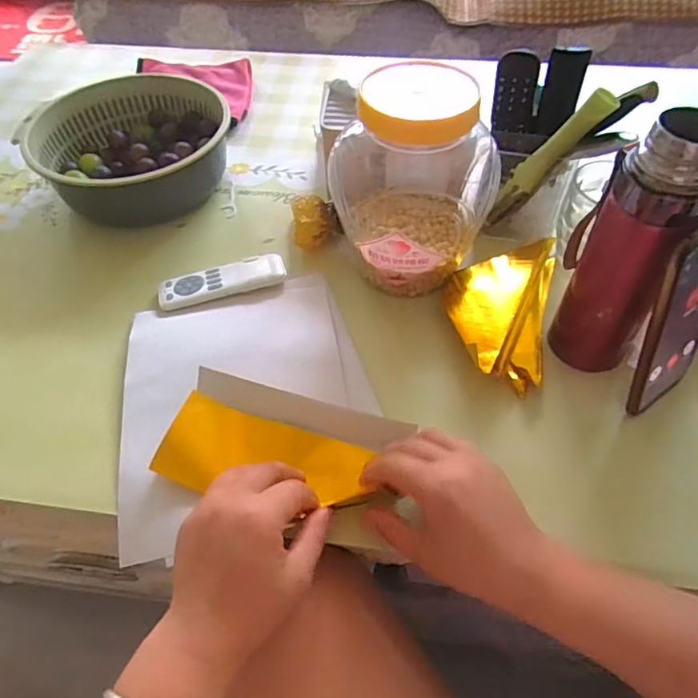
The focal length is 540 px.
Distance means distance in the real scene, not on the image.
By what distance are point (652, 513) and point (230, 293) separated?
0.41 m

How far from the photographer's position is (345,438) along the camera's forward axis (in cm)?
43.1

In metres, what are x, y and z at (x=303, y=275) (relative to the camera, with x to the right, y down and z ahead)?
(-0.047, -0.076, 0.562)

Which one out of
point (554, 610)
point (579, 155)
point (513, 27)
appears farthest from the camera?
point (513, 27)

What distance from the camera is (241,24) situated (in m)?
1.25

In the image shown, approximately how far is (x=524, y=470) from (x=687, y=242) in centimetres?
20.3

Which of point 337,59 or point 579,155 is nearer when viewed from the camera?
point 579,155

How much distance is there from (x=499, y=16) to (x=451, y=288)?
37.31 inches

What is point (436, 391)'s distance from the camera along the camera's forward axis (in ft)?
1.57

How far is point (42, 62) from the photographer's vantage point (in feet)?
2.90

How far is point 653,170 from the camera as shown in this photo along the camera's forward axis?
0.35m

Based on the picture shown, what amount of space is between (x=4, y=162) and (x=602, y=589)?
832 mm

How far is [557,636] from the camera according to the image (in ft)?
1.06

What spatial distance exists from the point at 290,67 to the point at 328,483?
69.6 cm

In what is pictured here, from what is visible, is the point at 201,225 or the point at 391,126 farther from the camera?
the point at 201,225

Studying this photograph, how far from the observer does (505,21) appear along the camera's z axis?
1.18 m

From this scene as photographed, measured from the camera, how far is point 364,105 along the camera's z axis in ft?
1.42

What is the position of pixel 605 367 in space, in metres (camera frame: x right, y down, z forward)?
(0.229, 0.016, 0.480)

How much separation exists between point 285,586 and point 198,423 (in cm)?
15.2

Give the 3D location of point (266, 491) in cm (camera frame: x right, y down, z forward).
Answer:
(-5.3, 9.1, 34.3)

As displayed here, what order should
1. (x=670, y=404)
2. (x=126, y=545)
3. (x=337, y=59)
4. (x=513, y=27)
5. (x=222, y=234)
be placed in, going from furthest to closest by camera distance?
(x=513, y=27), (x=337, y=59), (x=222, y=234), (x=670, y=404), (x=126, y=545)

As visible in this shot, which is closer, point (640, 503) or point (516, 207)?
point (640, 503)

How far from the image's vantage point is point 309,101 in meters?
0.78
